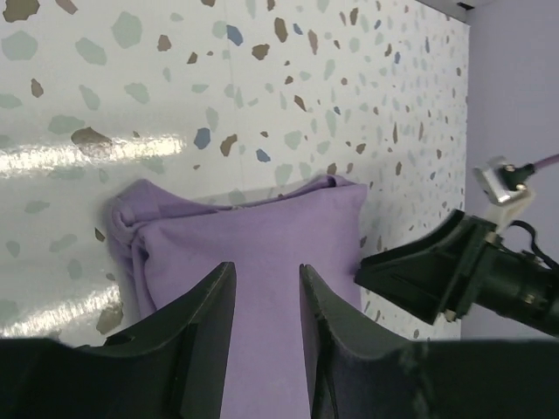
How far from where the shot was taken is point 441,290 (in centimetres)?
29.6

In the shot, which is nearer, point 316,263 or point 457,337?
point 316,263

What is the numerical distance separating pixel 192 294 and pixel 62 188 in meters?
0.128

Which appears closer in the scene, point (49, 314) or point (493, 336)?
point (49, 314)

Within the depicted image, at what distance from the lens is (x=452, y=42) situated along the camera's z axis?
523 millimetres

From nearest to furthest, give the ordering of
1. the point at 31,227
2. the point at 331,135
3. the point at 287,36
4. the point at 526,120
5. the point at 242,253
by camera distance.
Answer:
1. the point at 31,227
2. the point at 242,253
3. the point at 287,36
4. the point at 331,135
5. the point at 526,120

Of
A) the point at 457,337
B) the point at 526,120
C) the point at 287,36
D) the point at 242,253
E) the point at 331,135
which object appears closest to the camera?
the point at 242,253

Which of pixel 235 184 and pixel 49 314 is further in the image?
pixel 235 184

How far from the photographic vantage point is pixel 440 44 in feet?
1.626

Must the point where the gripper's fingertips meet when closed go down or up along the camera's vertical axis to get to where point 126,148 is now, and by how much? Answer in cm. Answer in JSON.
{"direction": "up", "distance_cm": 6.3}

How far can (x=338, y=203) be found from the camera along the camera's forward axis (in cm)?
32.5

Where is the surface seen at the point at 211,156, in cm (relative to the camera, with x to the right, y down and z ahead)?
(-5.3, -4.0, 24.5)

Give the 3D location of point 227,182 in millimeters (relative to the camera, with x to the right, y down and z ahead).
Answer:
(-43, -22, 257)

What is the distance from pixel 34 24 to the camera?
0.549ft

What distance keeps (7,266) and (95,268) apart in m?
0.041

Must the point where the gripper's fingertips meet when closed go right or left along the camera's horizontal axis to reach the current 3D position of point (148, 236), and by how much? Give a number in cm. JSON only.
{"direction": "left", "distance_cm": 7.1}

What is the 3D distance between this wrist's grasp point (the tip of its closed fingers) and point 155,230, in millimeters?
88

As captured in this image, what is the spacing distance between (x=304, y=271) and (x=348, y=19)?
1.006ft

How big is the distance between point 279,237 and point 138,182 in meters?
0.115

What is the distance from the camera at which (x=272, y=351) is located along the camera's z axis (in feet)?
1.011

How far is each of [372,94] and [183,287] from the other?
0.961 feet

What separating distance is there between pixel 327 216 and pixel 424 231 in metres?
0.268

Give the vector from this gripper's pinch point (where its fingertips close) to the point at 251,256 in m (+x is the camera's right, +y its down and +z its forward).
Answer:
(-0.017, 0.009, 0.112)

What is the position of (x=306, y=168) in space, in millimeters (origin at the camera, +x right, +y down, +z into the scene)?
(19, -40, 317)

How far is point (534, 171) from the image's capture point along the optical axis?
0.285 meters

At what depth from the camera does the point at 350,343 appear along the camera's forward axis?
6.6cm

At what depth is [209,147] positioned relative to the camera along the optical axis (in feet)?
0.798
